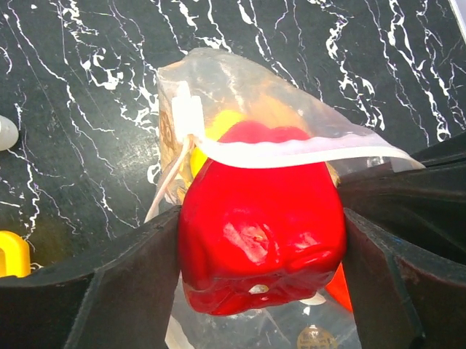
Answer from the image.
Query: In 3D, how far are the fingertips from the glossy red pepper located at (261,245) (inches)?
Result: 1.6
